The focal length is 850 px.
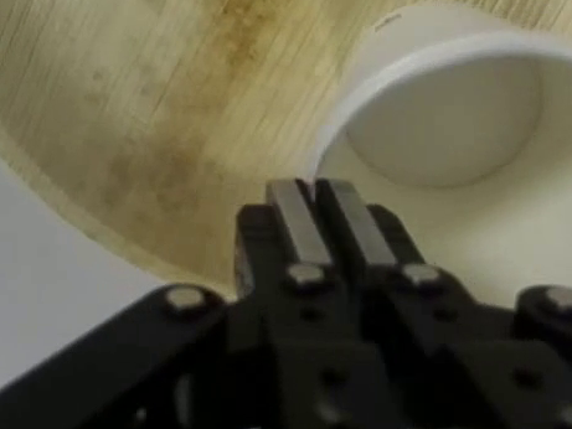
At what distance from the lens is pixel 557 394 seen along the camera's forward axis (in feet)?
0.337

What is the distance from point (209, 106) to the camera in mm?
258

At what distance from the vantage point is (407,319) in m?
0.124

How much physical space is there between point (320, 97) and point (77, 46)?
0.244ft

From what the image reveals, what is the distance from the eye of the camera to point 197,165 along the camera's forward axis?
26.3 centimetres

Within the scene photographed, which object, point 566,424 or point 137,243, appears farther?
point 137,243

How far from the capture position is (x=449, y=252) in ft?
0.835

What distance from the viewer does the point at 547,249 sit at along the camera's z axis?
0.237 meters

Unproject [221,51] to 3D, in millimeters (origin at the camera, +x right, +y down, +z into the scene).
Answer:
(-19, -49, 251)

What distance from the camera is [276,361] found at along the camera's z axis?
4.08 inches

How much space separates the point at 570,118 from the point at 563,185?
1.8 centimetres

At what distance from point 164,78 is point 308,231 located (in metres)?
0.118

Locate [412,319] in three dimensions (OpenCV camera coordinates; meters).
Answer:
(0.017, 0.014, 0.124)

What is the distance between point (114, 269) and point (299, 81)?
0.339 feet

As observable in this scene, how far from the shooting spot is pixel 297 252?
0.459 feet

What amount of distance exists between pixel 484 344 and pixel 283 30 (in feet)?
0.513

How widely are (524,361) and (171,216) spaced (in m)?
0.164

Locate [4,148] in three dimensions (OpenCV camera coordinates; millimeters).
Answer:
(-80, -19, 232)

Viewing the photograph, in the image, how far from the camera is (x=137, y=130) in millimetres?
256

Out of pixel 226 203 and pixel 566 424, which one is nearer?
pixel 566 424
